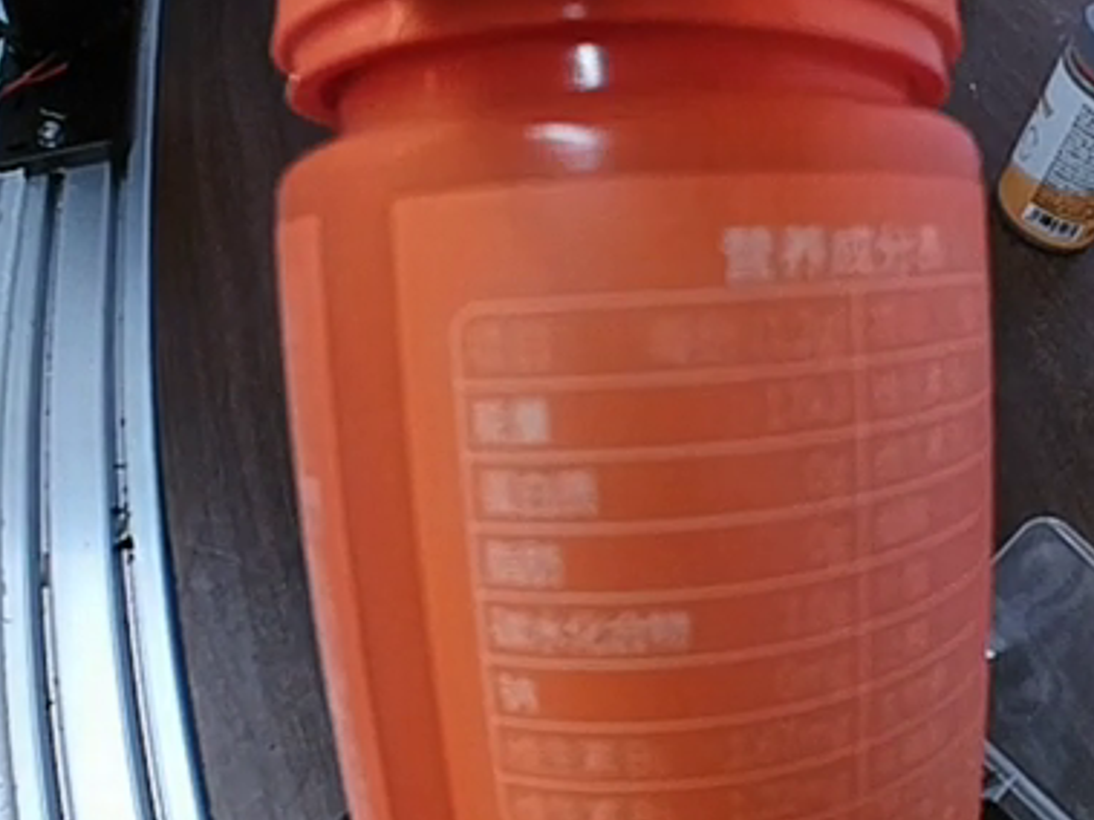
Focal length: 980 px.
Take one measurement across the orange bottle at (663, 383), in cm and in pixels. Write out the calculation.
Real span ≈ 4.4 cm
Edges: (291, 388), (987, 379)
Apparent span = sqrt((987 - 291)^2 + (388 - 379)^2) = 696 px
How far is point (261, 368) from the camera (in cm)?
32.5
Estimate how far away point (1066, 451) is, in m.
0.359
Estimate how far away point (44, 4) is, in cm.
36.8
